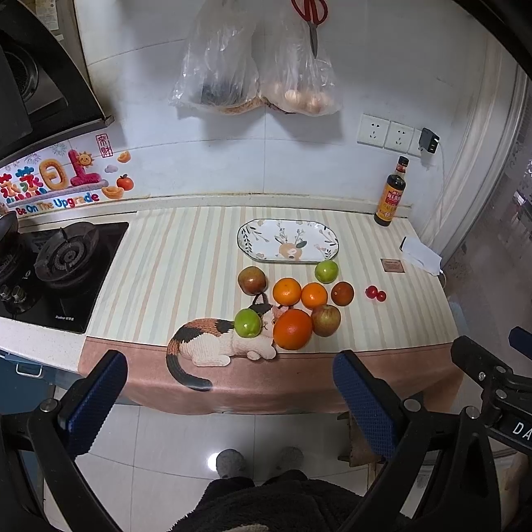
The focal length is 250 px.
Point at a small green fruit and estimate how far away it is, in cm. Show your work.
Location: (246, 320)
Edge pixels: (247, 308), (247, 337)
Size in pixels = 337 - 308 = 29 px
Actual size ~ 6.0 cm
Distance = focal length * actual size / size in pixels = 250 * 6.0 / 29 = 51.7 cm
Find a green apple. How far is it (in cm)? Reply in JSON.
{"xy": [325, 270], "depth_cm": 56.4}
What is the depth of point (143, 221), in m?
0.774
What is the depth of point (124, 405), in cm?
111.2
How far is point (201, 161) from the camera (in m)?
0.672
